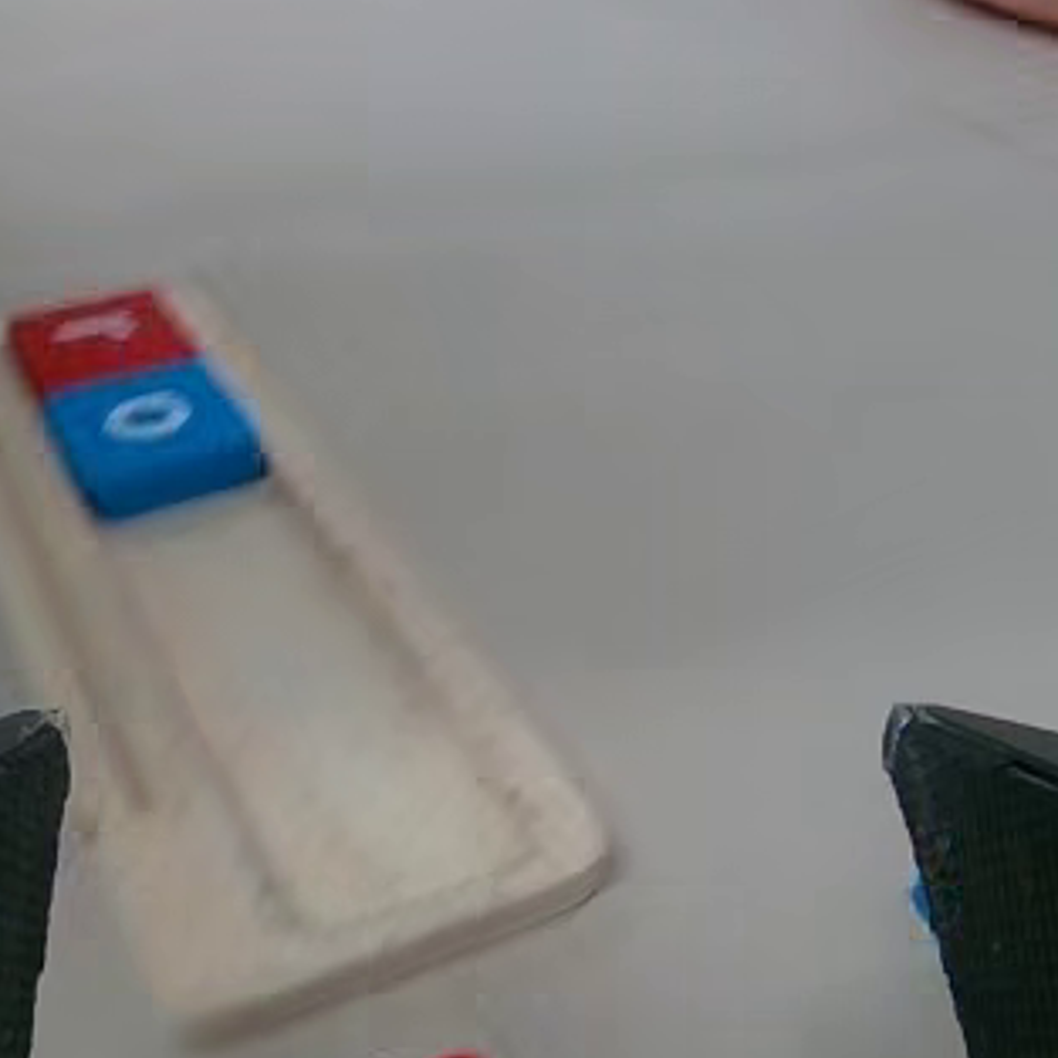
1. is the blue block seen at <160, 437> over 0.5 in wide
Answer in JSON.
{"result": true}
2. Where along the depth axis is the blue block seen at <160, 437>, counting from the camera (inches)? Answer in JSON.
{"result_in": 8.9}
